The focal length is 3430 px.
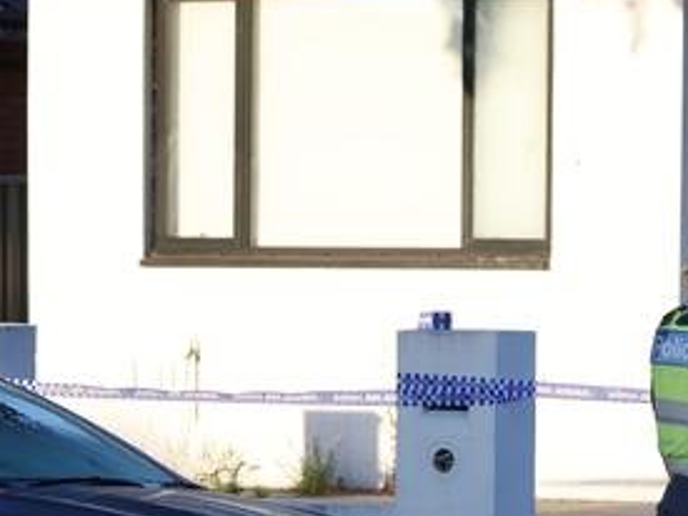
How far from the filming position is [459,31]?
1892 centimetres

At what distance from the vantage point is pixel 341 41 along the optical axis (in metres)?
19.2

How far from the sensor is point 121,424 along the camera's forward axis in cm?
1856

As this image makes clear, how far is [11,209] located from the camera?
77.6 ft

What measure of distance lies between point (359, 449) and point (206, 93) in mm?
2444

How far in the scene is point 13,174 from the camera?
25858mm

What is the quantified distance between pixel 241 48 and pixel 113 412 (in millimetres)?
2307

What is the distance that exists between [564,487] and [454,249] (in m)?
1.48

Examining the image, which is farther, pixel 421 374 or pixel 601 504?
pixel 601 504

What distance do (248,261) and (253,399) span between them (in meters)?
2.95

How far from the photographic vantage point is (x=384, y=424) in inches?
721

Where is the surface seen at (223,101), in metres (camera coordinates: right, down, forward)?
(-0.69, -0.89, 19.59)

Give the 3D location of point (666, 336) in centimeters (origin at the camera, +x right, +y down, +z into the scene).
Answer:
(89, 22, 941)

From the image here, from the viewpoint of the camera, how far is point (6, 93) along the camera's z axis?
26726 mm

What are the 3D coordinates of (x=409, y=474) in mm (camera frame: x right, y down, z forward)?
(278, 926, 14640)

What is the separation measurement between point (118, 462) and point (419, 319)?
6.30 metres

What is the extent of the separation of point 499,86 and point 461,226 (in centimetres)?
80

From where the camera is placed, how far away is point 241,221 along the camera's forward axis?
19.5 metres

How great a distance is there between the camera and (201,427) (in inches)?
742
